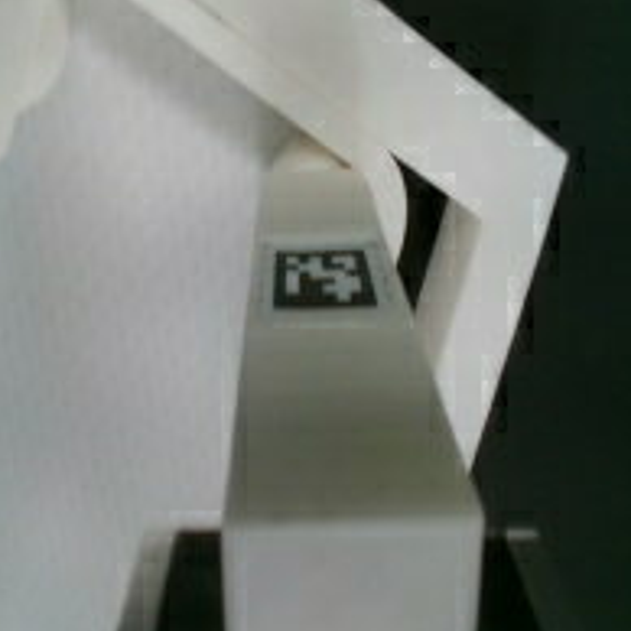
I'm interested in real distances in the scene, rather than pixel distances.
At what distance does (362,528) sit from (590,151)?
0.167m

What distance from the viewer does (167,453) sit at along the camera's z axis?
20.5 centimetres

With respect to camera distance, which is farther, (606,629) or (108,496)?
(606,629)

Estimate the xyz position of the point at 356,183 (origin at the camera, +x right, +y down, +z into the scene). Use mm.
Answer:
(13, -23, 159)

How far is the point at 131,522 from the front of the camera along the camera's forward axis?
0.210 m

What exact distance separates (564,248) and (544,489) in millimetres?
59

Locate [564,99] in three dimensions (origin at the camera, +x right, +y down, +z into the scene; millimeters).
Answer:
(90, -44, 187)

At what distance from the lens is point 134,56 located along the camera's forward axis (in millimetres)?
175

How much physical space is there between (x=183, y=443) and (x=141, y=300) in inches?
1.45

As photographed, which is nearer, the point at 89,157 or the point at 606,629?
the point at 89,157

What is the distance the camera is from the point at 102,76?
17.5 centimetres

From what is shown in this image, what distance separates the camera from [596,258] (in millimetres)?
200

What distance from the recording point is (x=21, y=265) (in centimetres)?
18.6

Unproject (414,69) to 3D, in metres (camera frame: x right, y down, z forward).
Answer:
(0.030, -0.041, 0.154)

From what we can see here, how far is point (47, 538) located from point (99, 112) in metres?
0.102

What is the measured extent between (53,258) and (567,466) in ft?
0.682

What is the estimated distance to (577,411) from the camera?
0.212 m

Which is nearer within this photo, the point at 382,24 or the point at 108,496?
the point at 382,24

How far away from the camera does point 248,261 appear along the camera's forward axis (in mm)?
191

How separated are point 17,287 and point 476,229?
164 millimetres

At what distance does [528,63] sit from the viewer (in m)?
0.184

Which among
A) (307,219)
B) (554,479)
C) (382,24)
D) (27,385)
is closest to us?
(307,219)

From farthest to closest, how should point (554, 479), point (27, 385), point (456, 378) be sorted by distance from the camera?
point (554, 479)
point (27, 385)
point (456, 378)
